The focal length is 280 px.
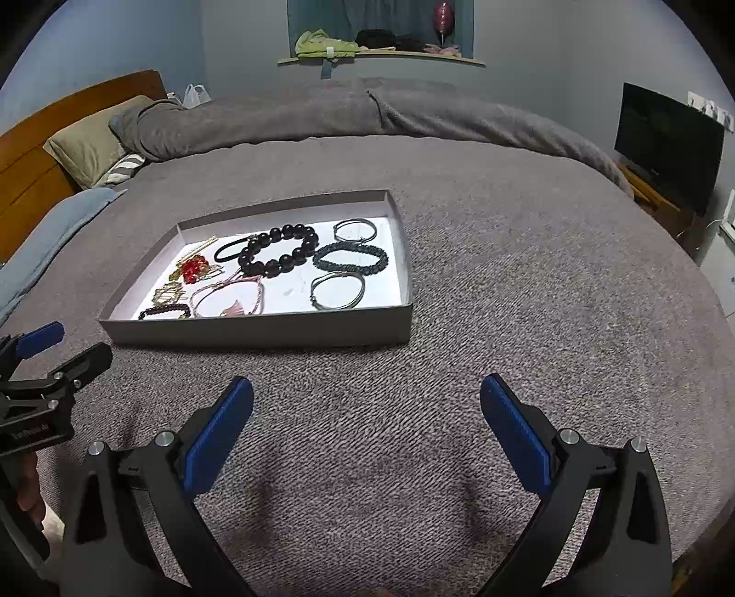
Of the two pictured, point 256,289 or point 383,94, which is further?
point 383,94

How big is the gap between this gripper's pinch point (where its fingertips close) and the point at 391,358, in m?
0.056

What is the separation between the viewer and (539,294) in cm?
21.8

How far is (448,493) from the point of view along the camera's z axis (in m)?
0.125

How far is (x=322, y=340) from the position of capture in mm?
187

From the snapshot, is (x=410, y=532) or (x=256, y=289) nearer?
(x=410, y=532)

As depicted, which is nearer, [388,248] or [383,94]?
[388,248]

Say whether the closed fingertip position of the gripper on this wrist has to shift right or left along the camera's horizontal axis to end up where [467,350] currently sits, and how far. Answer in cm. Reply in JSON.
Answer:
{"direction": "right", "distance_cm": 6.9}

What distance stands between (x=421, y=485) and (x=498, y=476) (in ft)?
0.151

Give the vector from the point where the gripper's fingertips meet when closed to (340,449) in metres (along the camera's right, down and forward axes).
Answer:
(-0.014, 0.045, 0.012)

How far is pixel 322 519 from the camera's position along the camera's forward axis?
120 mm

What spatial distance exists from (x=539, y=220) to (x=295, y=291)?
0.324 meters

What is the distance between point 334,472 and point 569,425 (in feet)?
0.496

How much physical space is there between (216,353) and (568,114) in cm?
267.3

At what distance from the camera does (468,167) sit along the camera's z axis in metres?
0.467

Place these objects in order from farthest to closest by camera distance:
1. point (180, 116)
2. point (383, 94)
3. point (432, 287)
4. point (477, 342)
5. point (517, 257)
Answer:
1. point (180, 116)
2. point (383, 94)
3. point (517, 257)
4. point (432, 287)
5. point (477, 342)

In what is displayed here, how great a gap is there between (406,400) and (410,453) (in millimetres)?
32

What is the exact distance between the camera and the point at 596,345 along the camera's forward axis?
0.563ft

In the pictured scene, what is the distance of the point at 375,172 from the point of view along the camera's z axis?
1.481 ft

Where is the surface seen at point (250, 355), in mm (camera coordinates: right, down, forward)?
(-82, 39, 190)

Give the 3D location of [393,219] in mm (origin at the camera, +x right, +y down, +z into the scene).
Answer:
(31, -85, 284)

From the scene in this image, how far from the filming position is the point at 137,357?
19.0 cm

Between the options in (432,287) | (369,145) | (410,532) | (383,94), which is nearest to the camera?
(410,532)

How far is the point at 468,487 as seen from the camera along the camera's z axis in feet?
0.412

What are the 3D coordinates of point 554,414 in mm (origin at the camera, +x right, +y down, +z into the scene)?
(124, 73, 143)

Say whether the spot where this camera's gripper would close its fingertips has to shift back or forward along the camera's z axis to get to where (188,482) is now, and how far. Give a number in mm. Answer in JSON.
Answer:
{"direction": "back", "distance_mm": 77}

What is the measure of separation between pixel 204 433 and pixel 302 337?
115 mm
